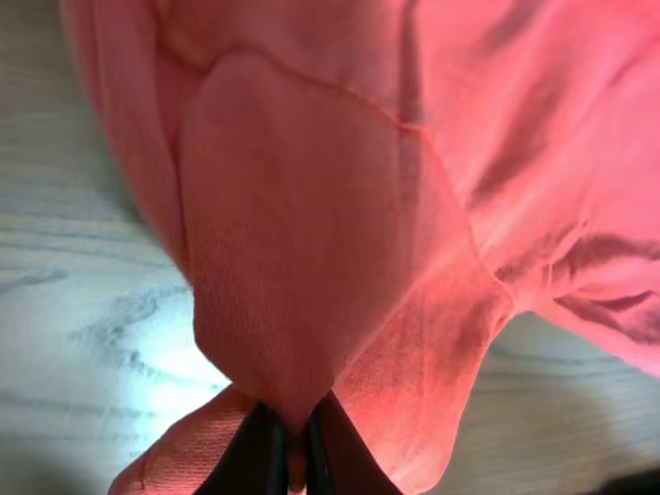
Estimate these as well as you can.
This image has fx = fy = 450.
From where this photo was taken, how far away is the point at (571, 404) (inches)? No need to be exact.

14 in

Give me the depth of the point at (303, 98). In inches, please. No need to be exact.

8 in

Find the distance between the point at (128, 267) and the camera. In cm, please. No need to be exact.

20 cm

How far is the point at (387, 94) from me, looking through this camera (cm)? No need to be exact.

20 cm

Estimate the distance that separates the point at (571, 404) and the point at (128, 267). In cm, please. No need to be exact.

33 cm

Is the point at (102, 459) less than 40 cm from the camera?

yes

